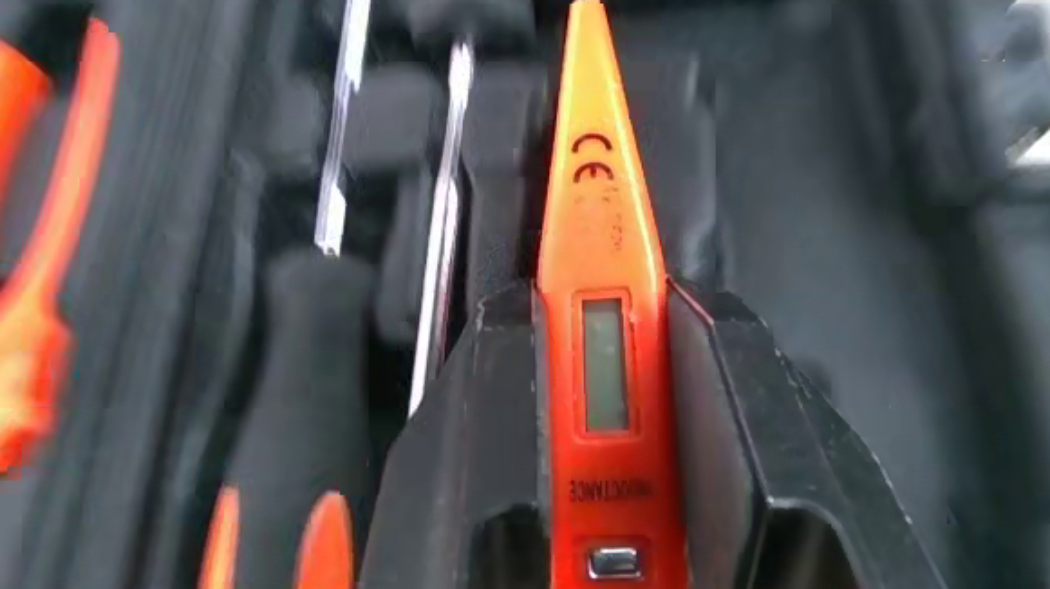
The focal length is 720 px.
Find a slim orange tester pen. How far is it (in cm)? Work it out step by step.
Location: (591, 355)
Edge pixels: (541, 301), (666, 298)
Apparent size = sqrt((666 - 541)^2 + (301 - 298)^2) = 125 px
True size ≈ 1.6 cm
Depth = focal length * true size / apparent size = 720 * 1.6 / 125 = 9.2 cm
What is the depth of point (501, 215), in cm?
11.8
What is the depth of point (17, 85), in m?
0.142
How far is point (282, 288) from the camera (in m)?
0.118
